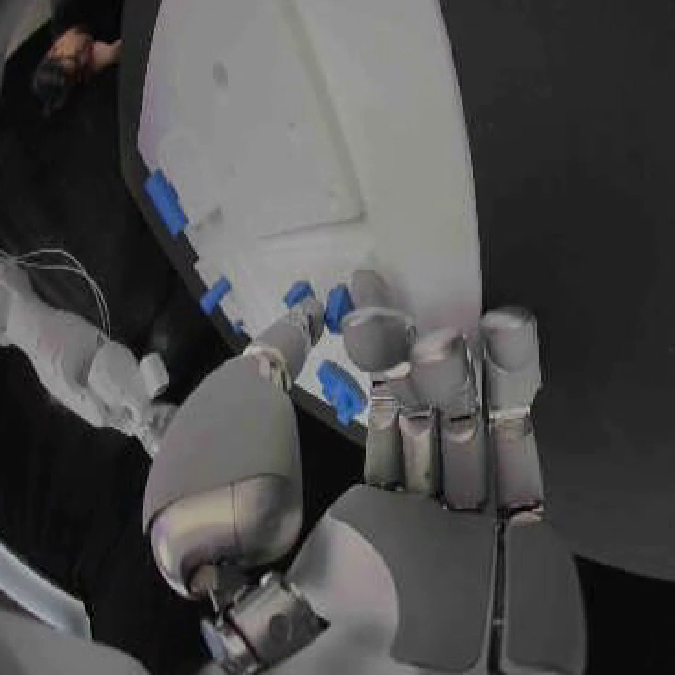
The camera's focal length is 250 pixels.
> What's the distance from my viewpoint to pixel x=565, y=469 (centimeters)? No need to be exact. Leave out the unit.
12
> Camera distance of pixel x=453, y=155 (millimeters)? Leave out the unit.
72
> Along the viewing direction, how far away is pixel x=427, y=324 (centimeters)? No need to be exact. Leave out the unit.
13
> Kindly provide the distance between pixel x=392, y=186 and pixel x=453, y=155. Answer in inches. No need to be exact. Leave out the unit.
1
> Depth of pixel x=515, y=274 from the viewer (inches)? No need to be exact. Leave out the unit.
3
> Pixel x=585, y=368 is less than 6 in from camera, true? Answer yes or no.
yes
